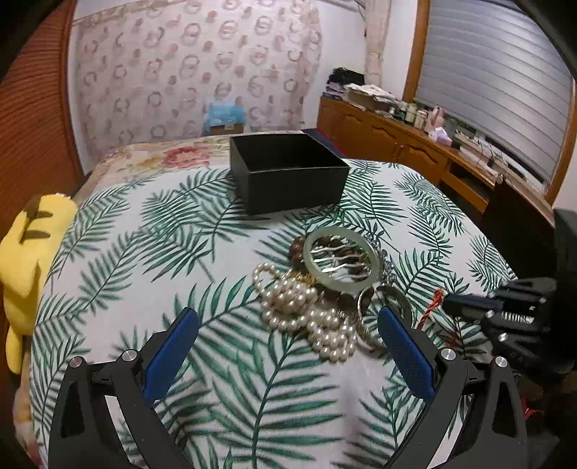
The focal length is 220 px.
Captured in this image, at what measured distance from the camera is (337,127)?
1858 millimetres

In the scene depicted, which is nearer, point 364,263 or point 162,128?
point 364,263

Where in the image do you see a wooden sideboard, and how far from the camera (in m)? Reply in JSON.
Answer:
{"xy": [396, 141], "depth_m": 1.306}

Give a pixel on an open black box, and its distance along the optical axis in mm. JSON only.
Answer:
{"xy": [288, 173], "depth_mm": 228}

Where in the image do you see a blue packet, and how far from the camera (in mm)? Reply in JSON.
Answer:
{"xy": [224, 115], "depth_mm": 1683}

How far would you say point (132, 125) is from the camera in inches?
54.84

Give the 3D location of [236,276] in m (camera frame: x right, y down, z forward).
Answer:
(-0.046, 0.027, 0.193)

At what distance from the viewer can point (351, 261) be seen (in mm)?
208

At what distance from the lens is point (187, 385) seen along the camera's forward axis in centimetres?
12.0

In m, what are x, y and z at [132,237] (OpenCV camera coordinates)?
(-0.179, -0.009, 0.209)

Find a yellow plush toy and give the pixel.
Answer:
(25, 267)

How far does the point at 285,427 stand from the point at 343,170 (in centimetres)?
26.3

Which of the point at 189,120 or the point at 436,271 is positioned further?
the point at 189,120

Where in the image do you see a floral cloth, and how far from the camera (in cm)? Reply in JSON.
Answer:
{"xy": [162, 158], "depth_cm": 97.5}

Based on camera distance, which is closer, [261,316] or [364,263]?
[261,316]

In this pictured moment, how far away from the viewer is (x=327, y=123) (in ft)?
6.456

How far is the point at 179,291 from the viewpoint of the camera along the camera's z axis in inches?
6.82

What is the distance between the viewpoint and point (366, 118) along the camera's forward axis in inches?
58.74

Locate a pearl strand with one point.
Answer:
(307, 310)

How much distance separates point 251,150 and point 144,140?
1948 mm

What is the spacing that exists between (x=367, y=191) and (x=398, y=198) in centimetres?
6.0

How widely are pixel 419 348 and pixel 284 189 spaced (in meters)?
0.208

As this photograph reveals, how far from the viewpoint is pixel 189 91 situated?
4.748 feet
